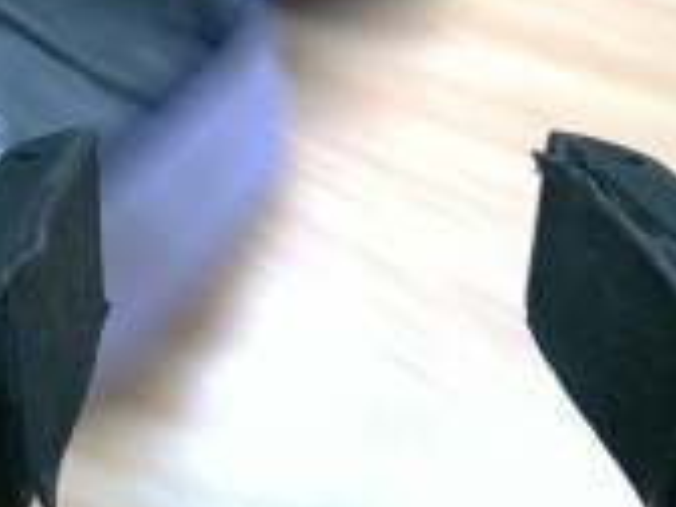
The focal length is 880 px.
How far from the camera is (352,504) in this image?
0.508ft

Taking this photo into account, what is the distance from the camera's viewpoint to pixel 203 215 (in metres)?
0.158

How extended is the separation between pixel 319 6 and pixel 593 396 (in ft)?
0.510

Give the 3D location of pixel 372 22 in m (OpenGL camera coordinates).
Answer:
(0.009, 0.060, -0.225)

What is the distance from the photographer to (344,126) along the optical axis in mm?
204

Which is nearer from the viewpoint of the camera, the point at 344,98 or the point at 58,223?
the point at 58,223

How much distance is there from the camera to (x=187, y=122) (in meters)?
0.142

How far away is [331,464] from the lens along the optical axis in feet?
0.519

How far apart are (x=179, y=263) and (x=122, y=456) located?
0.035m

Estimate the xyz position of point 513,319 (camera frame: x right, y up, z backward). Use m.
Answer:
(0.034, -0.013, -0.179)

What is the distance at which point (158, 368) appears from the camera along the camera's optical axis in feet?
0.542

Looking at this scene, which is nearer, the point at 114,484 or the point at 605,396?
the point at 605,396

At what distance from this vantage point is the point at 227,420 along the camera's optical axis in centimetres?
16.1

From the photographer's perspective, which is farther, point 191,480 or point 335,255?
point 335,255

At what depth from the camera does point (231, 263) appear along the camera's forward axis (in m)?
0.180

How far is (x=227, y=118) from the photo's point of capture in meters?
0.157

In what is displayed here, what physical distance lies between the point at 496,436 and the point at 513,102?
0.280ft

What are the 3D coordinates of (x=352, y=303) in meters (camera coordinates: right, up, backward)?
(0.002, -0.010, -0.177)

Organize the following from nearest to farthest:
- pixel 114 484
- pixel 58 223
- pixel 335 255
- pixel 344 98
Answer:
pixel 58 223
pixel 114 484
pixel 335 255
pixel 344 98

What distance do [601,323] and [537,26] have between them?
15.3cm

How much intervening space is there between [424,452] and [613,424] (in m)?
0.072

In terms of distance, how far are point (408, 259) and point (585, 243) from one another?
8.9 centimetres

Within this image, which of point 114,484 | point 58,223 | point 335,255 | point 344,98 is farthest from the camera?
point 344,98
